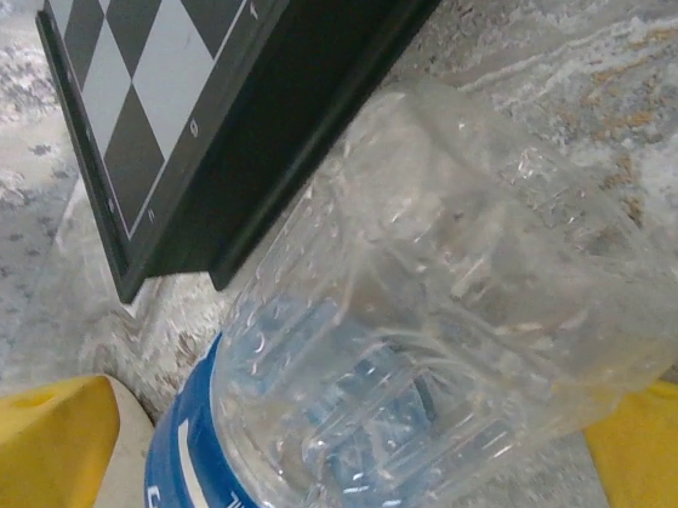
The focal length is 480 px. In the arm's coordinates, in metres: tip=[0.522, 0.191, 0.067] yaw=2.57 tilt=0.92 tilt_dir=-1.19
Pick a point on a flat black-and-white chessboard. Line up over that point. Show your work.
Flat black-and-white chessboard: pixel (149, 61)
Going straight down, the gripper lands at: (471, 356)
Gap right in the picture ≈ -0.091 m
Gap up in the picture ≈ 0.093 m
Picture right, in the arm's axes = (cos(yaw), sin(yaw)) = (cos(2.57), sin(2.57)) = (-0.841, 0.541)
Picture up, in the arm's axes = (-sin(yaw), cos(yaw)) = (-0.541, -0.841)
Move = gap right × picture right + gap up × picture up = -0.091 × (-0.841, 0.541) + 0.093 × (-0.541, -0.841) = (0.026, -0.127) m
New position = tip + move = (0.522, 0.191) + (0.026, -0.127) = (0.548, 0.064) m
Length of the move = √(0.026² + (-0.127)²) = 0.130 m
Lined up before the move (within 0.02 m)? 0.130 ≥ 0.02, so no
